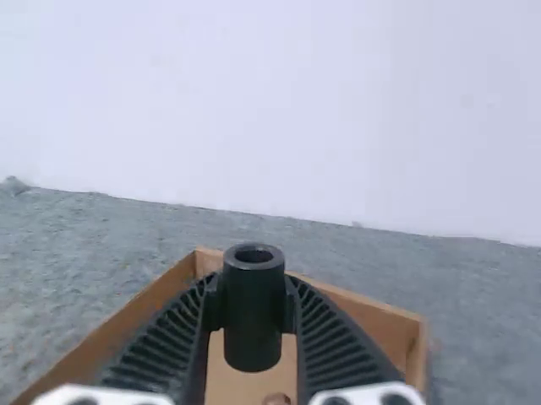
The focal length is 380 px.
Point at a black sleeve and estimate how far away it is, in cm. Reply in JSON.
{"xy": [252, 313], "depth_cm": 11.4}
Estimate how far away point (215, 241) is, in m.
0.393
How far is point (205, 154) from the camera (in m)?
0.431
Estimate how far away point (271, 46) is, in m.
0.362
